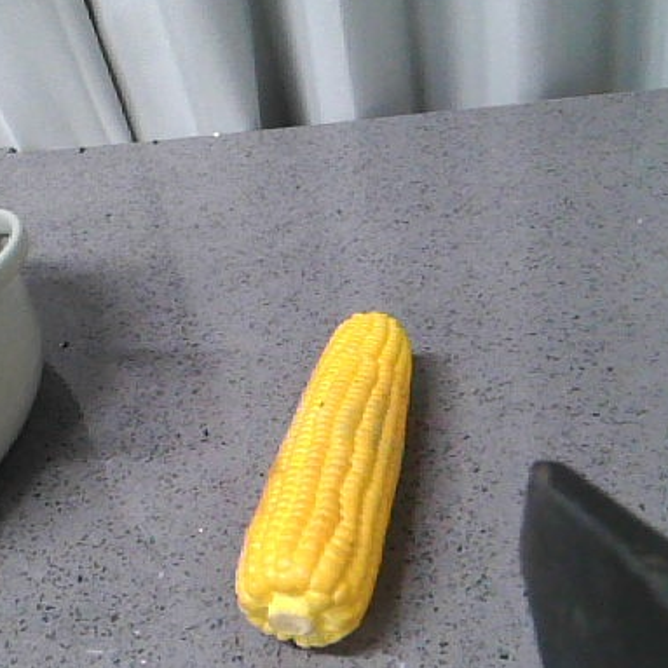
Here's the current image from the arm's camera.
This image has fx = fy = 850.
Ignoring sideways offset, the corn seen at column 307, row 565 is ahead of the fingertips along the tool axis by 14.0 cm.
To line up with the corn seen at column 307, row 565, the gripper must shift right.
As shown by the wrist cam, the gripper reaches the corn seen at column 307, row 565 in aim by moving down.
